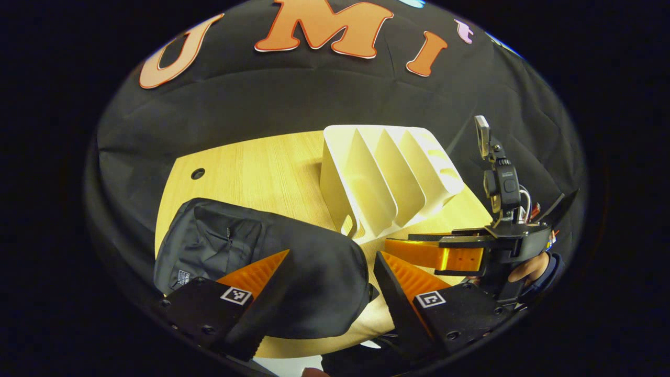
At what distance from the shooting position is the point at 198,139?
439 millimetres

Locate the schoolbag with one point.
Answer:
[315,276]

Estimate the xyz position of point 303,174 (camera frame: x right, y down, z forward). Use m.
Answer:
(-0.088, -0.056, 0.474)

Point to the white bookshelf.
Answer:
(387, 178)

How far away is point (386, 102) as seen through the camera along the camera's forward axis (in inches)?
22.05

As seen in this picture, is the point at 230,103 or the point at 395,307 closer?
the point at 395,307

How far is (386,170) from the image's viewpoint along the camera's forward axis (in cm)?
41.9

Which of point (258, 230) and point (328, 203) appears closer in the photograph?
point (258, 230)

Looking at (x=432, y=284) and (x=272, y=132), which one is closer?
(x=432, y=284)

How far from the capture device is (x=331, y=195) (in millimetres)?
363

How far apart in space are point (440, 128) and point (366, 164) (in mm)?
745

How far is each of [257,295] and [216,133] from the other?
2.046 ft

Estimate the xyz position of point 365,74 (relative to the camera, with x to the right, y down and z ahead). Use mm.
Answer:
(105, -446, 425)

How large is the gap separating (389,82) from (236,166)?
0.634 m

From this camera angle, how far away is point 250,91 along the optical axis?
0.373 meters

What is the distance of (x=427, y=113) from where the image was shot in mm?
641

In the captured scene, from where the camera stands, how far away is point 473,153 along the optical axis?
0.873 metres

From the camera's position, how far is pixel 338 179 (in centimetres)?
30.4

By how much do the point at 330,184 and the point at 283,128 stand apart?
367 mm
